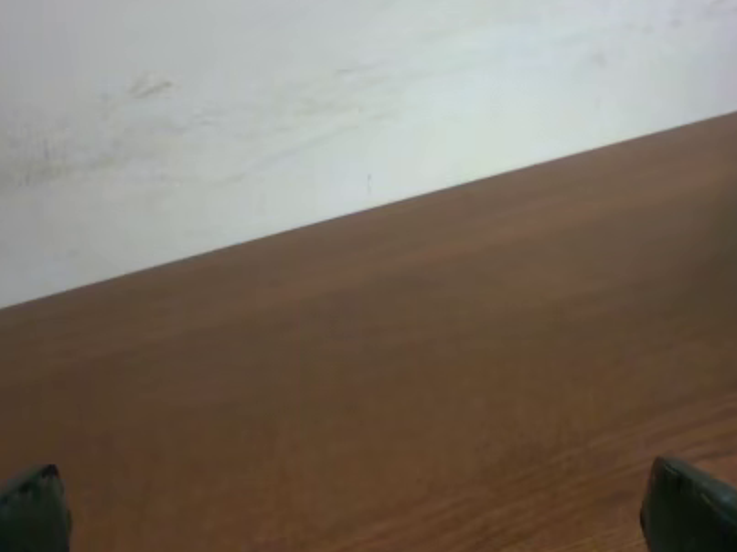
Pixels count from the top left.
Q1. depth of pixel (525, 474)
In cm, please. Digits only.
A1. 30.6

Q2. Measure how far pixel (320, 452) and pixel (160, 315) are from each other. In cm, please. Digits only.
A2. 24.9

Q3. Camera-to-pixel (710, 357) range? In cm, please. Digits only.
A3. 35.5

